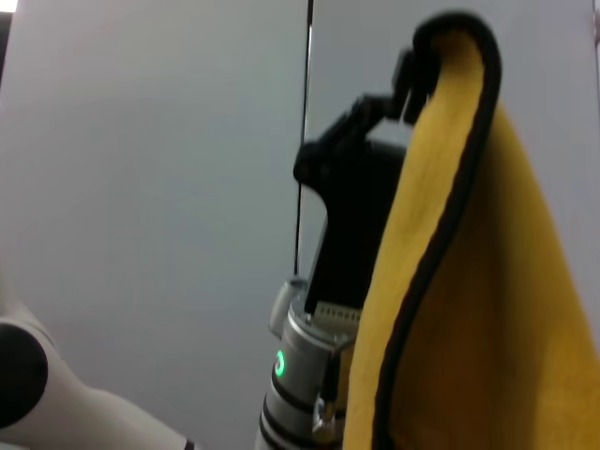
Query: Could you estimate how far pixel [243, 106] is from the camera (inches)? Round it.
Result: 29 in
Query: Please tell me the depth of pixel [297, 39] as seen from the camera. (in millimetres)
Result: 755 mm
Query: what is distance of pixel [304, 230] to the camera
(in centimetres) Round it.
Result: 70 cm
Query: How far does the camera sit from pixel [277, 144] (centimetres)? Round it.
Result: 72 cm
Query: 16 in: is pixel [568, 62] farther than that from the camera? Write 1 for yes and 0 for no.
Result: 1
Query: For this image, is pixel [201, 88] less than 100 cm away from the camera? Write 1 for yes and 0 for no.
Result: 1
